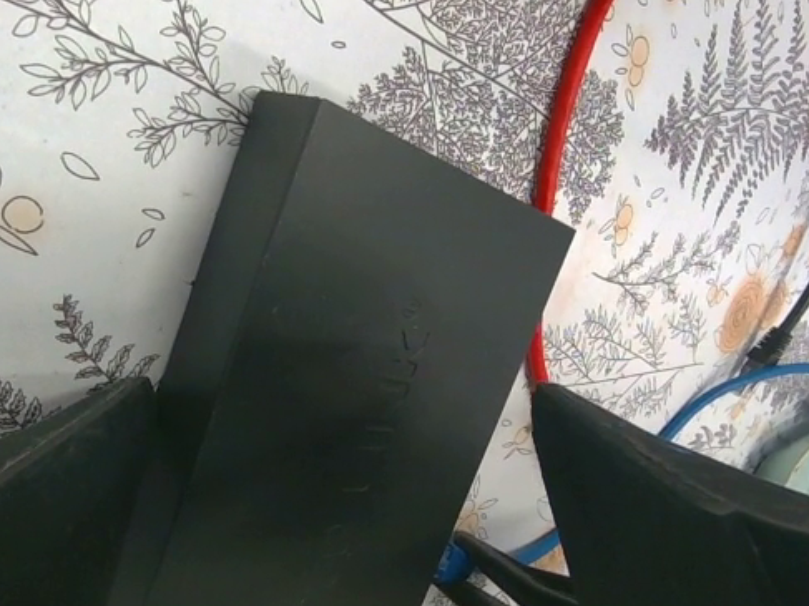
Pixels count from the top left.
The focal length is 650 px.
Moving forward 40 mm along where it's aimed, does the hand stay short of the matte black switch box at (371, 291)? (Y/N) N.
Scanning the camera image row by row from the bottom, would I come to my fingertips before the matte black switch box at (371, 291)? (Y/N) Y.
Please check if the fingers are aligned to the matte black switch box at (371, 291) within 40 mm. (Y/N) Y.
